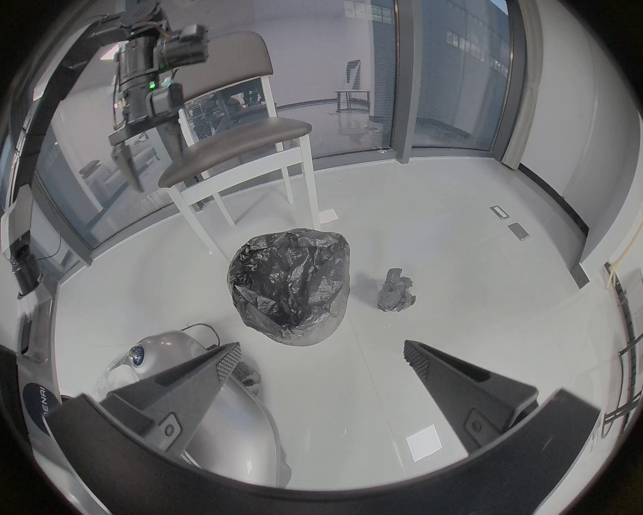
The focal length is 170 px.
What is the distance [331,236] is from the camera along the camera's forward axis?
36.8 cm

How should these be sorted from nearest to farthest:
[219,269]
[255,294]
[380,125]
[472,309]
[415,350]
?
[415,350] → [255,294] → [472,309] → [219,269] → [380,125]

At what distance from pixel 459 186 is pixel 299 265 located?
3.981 ft

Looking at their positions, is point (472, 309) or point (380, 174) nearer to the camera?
point (472, 309)

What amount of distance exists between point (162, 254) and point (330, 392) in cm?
106.9

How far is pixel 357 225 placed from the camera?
74.9 cm

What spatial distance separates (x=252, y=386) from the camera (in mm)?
346

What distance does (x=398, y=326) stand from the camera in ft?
1.567

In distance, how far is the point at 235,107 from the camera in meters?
0.735

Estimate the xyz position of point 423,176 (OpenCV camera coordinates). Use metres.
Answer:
(0.687, -0.537, 0.992)

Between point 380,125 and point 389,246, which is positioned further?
point 380,125

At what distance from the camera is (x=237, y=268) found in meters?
0.306

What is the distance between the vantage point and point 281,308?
319 mm

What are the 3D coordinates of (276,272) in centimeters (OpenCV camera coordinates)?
(-9.7, 3.3, 37.7)

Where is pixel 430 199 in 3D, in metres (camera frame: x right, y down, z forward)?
(0.608, -0.318, 0.832)

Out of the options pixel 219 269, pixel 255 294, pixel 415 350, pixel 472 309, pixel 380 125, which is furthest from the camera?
pixel 380 125

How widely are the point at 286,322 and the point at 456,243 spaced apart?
0.766 m

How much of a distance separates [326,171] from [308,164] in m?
0.749

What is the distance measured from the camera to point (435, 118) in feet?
3.238

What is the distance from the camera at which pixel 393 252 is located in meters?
0.643

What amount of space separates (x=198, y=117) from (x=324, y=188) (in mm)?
874

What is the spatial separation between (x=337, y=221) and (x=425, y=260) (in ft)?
1.347
